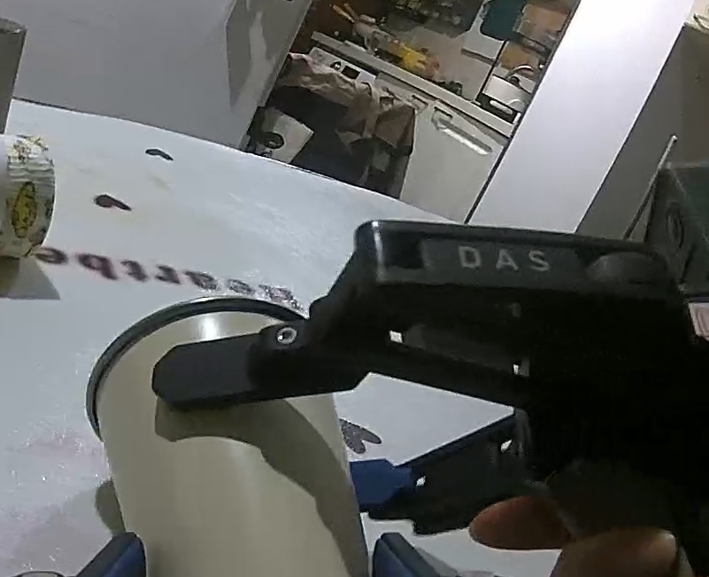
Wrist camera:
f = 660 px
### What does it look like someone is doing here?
Someone seems to be using a hand-held gripper to grasp a container on a table.

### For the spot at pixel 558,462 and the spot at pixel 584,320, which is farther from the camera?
Probably the spot at pixel 558,462.

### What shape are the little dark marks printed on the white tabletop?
Heart-shaped

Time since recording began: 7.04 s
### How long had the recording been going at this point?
7.04 s

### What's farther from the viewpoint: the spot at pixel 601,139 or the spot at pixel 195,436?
The spot at pixel 601,139 is further.

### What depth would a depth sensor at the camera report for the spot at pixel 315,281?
The depth is 49.9 cm.

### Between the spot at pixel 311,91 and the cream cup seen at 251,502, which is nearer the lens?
Going with the cream cup seen at 251,502.

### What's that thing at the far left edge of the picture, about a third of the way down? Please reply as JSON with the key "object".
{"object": "white round item with a yellow and green pattern"}

